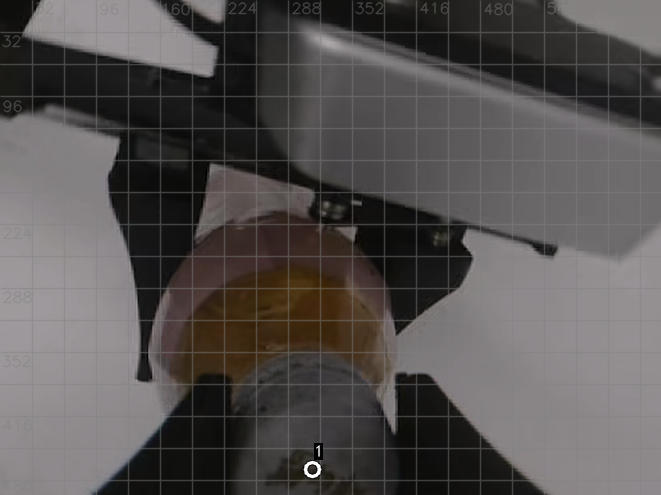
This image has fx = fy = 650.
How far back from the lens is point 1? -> 0.106 metres
